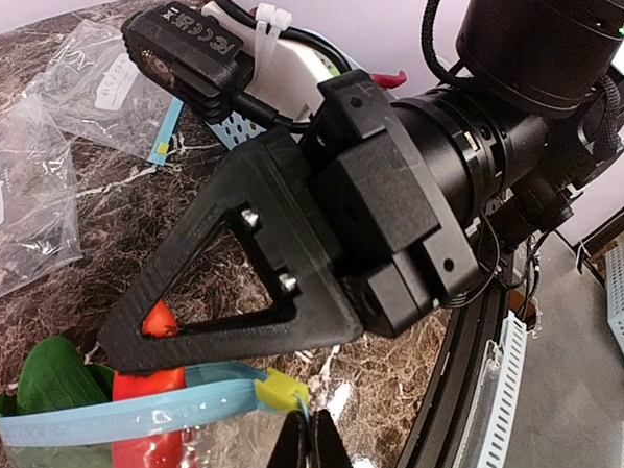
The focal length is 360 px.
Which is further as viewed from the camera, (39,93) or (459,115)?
(39,93)

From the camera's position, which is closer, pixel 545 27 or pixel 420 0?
pixel 545 27

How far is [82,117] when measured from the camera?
0.985 ft

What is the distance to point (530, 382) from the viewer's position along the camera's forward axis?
355 mm

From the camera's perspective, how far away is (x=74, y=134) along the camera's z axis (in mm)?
288

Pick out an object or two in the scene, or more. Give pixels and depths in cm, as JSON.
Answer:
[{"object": "zipper", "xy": [132, 413], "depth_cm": 8.8}]

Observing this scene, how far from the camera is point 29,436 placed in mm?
89

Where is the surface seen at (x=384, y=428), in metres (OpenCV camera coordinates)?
(0.060, 0.158, 0.258)

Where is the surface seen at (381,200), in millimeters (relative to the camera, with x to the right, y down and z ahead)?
(16, -8, 81)

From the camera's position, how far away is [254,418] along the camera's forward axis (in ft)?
0.741

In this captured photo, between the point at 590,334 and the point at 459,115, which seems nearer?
the point at 459,115

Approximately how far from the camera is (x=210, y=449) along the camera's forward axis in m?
0.200

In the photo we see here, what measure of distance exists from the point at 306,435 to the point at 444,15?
0.673 meters

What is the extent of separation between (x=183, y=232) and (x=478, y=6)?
4.76 inches

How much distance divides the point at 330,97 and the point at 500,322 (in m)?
0.411

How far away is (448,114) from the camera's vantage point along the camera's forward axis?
0.396ft

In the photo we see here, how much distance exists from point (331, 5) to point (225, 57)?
0.645 metres

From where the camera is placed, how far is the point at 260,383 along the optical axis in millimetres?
100
